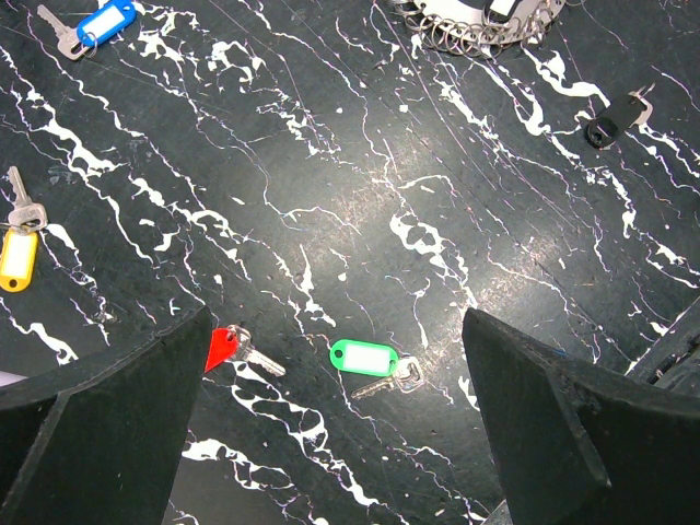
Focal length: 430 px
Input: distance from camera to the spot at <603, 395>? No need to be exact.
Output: It's roughly 3 in from the lens.
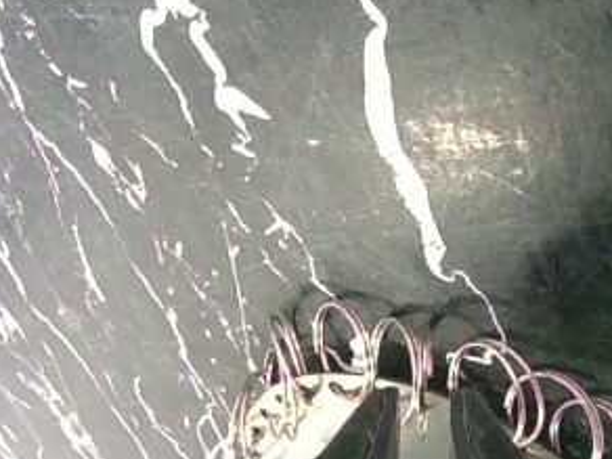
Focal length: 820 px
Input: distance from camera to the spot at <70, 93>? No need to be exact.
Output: It's roughly 8 in from the lens.
